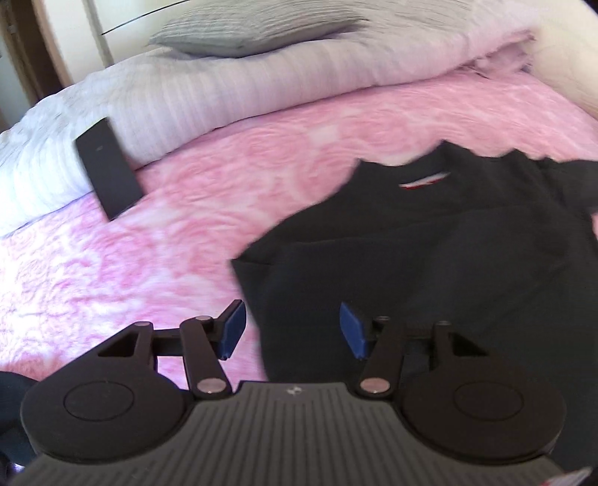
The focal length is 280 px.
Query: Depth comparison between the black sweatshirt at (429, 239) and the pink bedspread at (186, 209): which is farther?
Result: the pink bedspread
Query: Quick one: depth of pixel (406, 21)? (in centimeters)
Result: 46.9 centimeters
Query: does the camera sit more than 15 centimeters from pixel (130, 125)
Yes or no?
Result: yes
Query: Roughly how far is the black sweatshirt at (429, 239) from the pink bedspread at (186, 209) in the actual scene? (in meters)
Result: 0.283 meters
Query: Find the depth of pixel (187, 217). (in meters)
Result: 0.322 meters
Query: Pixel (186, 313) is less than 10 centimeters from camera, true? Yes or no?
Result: no
